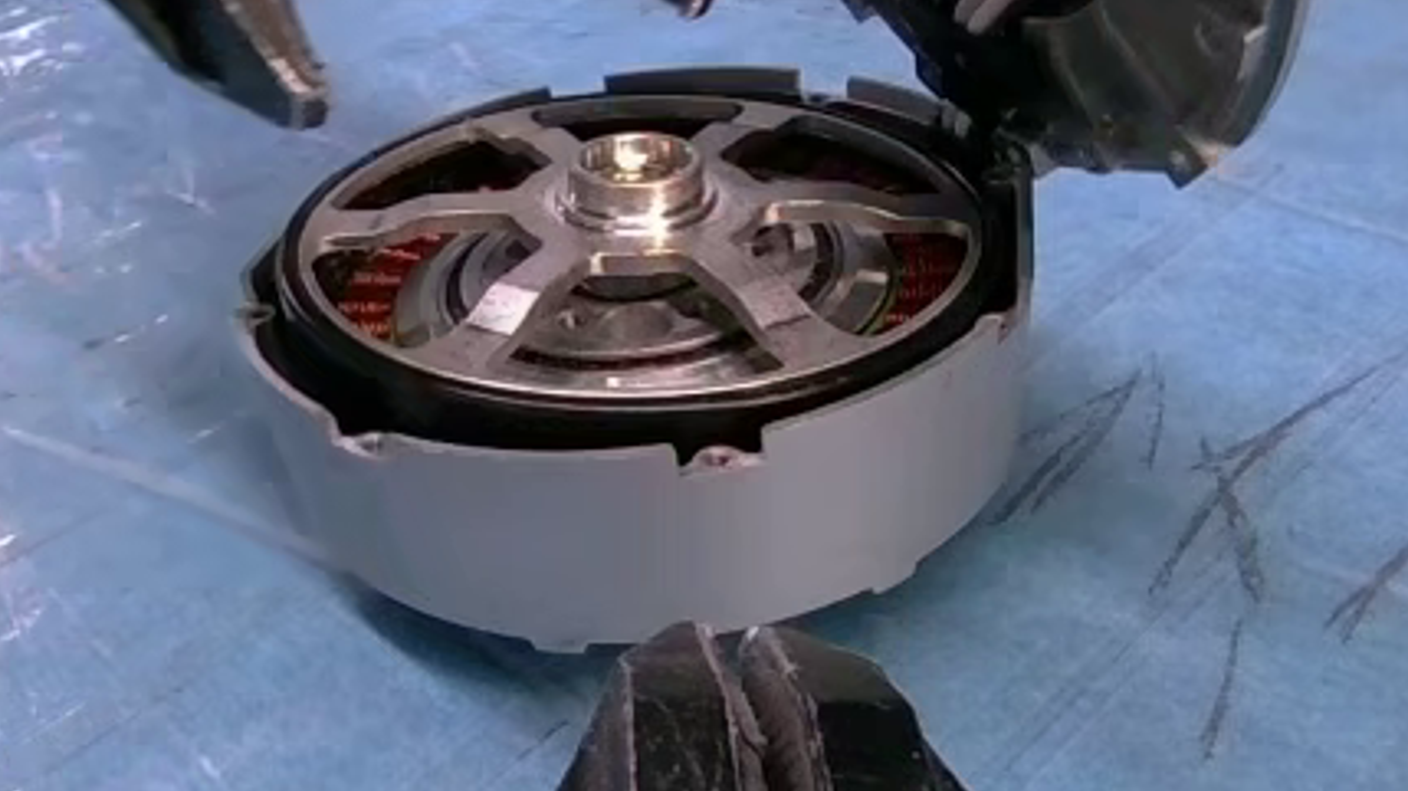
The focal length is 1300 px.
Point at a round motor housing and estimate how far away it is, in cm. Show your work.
Pixel: (635, 356)
Edge pixels: (263, 406), (1024, 308)
Size in pixels = √((1024 − 263)² + (406 − 308)²) = 767 px
True size ≈ 7.7 cm
Depth = focal length × true size / size in pixels = 1300 × 7.7 / 767 = 13.1 cm
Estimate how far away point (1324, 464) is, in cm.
15.3
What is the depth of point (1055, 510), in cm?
15.3
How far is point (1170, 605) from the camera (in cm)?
13.9
